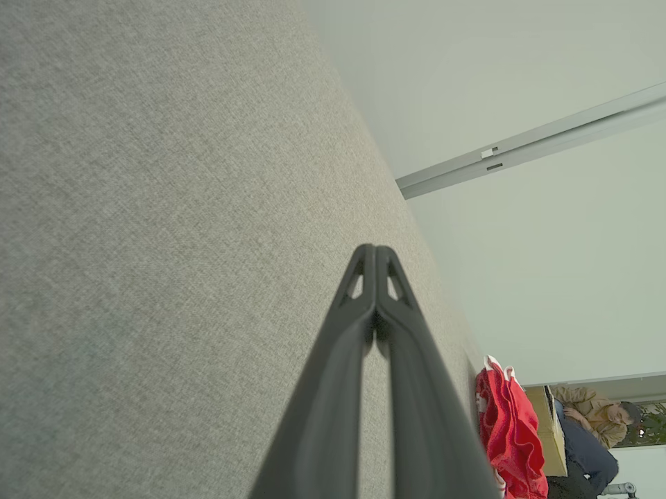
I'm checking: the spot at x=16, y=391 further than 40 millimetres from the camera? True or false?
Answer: True.
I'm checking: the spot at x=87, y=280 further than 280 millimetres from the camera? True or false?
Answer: False.
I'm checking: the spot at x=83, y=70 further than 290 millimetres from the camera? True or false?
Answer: False.
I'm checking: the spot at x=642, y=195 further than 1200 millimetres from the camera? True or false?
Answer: False.
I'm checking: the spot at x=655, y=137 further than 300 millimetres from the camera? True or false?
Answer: True.
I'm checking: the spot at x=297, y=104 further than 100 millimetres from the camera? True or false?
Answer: True.
